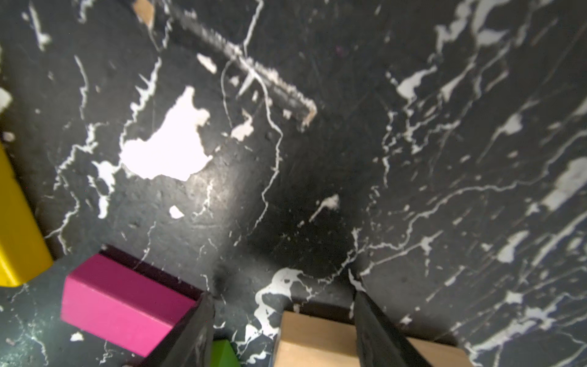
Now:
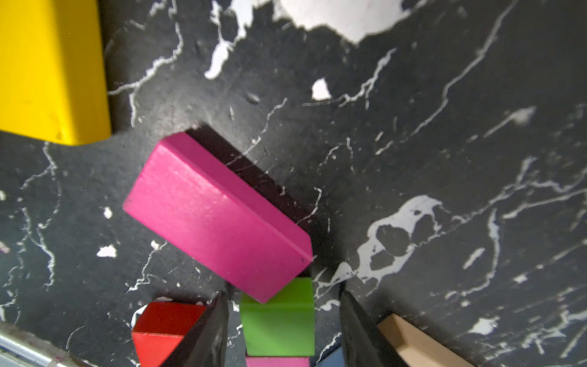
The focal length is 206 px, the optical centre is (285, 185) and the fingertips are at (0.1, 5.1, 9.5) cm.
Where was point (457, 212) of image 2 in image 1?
[319, 276]
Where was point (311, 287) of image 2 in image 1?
[231, 347]
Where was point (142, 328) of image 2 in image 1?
out of view
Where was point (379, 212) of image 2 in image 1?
[257, 284]
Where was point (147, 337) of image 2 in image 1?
out of view
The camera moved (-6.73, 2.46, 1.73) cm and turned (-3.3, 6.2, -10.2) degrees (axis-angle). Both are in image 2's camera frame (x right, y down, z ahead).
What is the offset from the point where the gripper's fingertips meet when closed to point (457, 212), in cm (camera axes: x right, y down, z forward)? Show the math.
Match in image 1: (319, 276)
Lens distortion: small
Without the rotation = (319, 276) rotated by (3.3, -6.2, 10.2) degrees = (281, 264)
Disparity in x = 281 − 457 = -176 px
Pixels from centre = 281 − 285 = -4 px
Depth = (focal length × move right − pixels from centre × move ahead) ÷ disparity = (206 × (-6.73) − (-4) × 1.73) ÷ (-176) = (-1386.38 − (-6.92)) ÷ (-176) = -1379.46 ÷ (-176) = 7.8 cm
Right of the camera = (x − centre x) × depth ÷ focal length = (457 − 285) × 7.8 ÷ 206 = 6.5 cm
Down from the camera = (y − centre y) × depth ÷ focal length = (212 − 185) × 7.8 ÷ 206 = 1.0 cm
Offset = (right, down, depth) − fingertips = (6.5, 1.0, 7.8) − (0.1, 5.1, 9.5) = (6.4, -4.1, -1.7) cm
Is that point where the fingertips would close? no
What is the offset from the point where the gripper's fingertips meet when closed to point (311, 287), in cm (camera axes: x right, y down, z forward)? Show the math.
Match in image 1: (231, 347)
Lens distortion: small
Without the rotation = (231, 347) rotated by (3.3, -6.2, 10.2) degrees = (182, 321)
Disparity in x = 182 − 311 = -129 px
Pixels from centre = 182 − 285 = -103 px
Depth = (focal length × move right − pixels from centre × move ahead) ÷ disparity = (206 × (-6.73) − (-103) × 1.73) ÷ (-129) = (-1386.38 − (-178.19)) ÷ (-129) = -1208.19 ÷ (-129) = 9.4 cm
Right of the camera ≈ 1.2 cm
Down from the camera ≈ 4.3 cm
Offset = (right, down, depth) − fingertips = (1.2, 4.3, 9.4) − (0.1, 5.1, 9.5) = (1.1, -0.8, -0.1) cm
Is that point where the fingertips would close? yes
